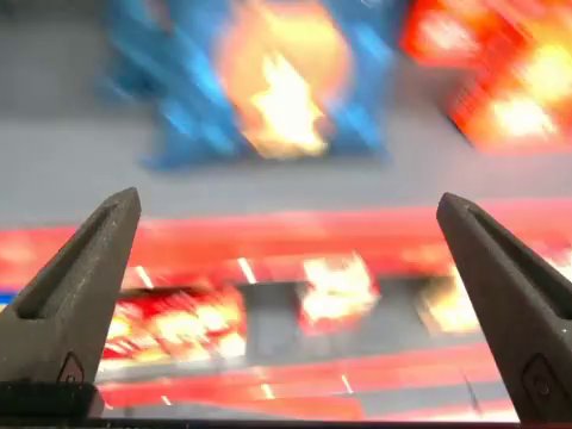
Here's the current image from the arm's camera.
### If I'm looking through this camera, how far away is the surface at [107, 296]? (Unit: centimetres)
The depth is 9.5 cm.

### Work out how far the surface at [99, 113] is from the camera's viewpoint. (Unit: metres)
Approximately 0.318 m.

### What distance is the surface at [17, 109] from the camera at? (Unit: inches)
It's 12.3 in away.

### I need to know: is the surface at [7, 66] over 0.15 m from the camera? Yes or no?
yes

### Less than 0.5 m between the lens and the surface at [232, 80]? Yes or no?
yes

